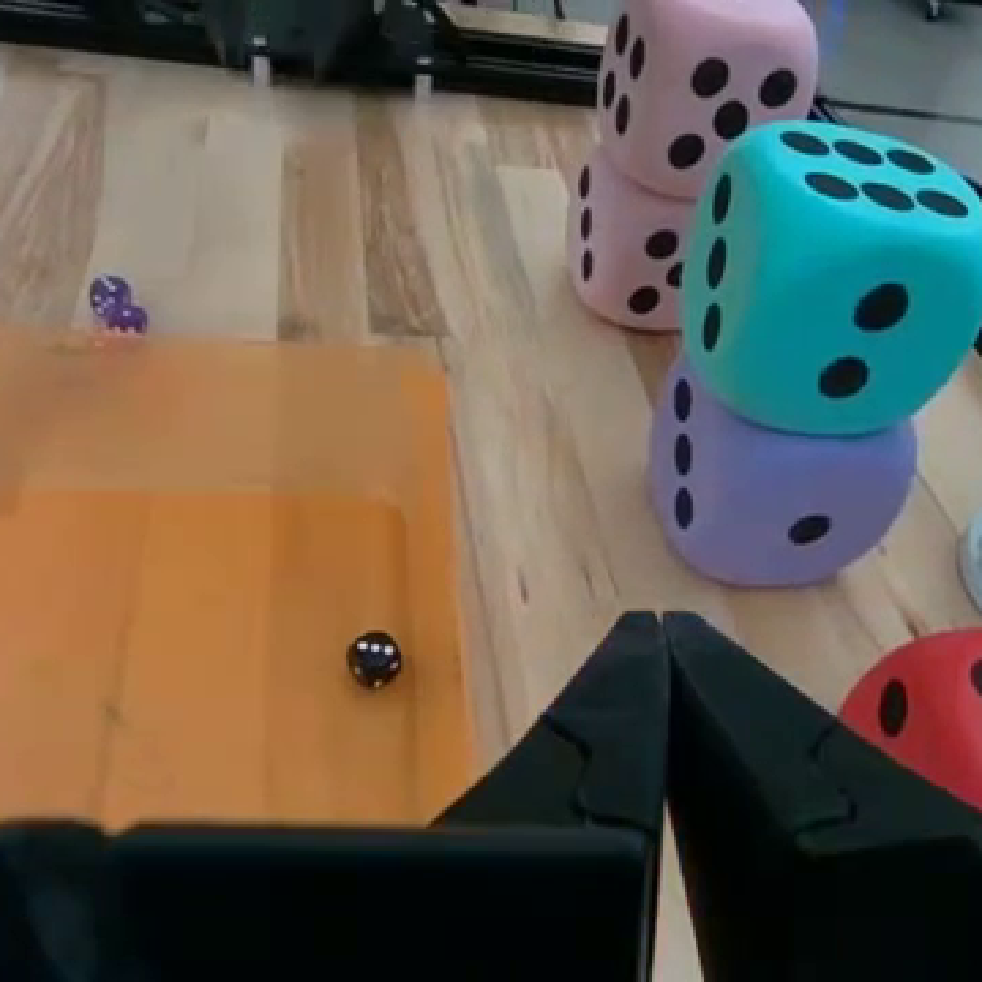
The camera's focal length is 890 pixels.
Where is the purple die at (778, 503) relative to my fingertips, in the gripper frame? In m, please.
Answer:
0.06 right, 0.06 down, 0.21 forward
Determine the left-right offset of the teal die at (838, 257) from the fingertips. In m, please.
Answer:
0.07 right
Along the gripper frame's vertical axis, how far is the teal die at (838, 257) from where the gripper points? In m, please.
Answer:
0.03 up
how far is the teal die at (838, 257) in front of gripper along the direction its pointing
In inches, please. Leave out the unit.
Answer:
7
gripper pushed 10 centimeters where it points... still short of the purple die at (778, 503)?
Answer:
yes
